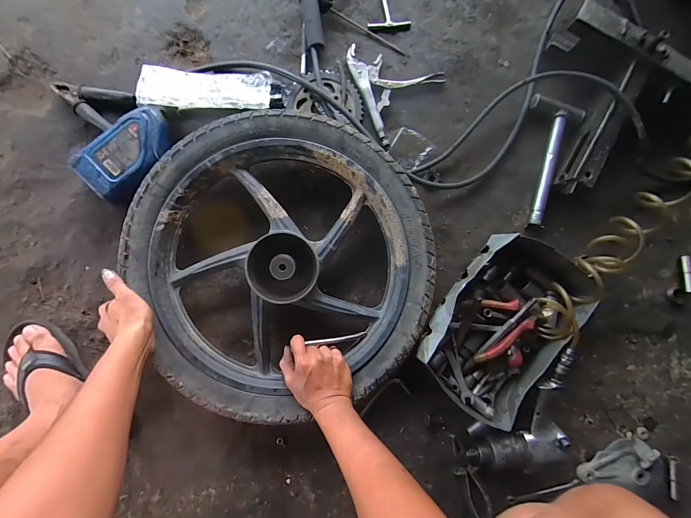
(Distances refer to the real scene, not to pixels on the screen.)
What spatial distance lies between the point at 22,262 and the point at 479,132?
0.956 meters

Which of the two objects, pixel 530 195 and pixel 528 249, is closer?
pixel 528 249

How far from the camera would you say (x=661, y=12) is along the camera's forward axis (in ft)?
2.446

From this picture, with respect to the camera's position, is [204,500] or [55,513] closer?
[55,513]

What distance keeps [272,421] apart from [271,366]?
9.3cm

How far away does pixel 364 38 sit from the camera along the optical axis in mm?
653

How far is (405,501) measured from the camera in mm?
328

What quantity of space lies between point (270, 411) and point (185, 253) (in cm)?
34.3

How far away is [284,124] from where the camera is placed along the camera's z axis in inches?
21.00

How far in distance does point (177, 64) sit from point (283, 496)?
90.4cm

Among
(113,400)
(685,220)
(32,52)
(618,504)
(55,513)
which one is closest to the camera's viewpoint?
(55,513)

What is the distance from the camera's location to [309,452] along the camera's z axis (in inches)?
23.94

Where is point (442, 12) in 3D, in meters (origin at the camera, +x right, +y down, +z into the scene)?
(0.213, -0.543, 0.672)

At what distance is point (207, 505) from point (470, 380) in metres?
0.558

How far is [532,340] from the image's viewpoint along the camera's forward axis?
58.1 centimetres

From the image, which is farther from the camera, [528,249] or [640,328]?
[640,328]

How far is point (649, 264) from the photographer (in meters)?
0.697

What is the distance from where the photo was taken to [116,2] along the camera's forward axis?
0.638m

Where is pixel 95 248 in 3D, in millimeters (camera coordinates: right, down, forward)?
(-496, -22, 604)

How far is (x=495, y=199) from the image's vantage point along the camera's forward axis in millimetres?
650

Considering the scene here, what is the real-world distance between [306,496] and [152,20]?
1019 millimetres

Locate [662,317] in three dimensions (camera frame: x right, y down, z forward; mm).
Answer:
(696, 128, 668)

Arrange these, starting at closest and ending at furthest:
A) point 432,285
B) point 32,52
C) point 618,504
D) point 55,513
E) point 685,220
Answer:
1. point 55,513
2. point 618,504
3. point 432,285
4. point 32,52
5. point 685,220
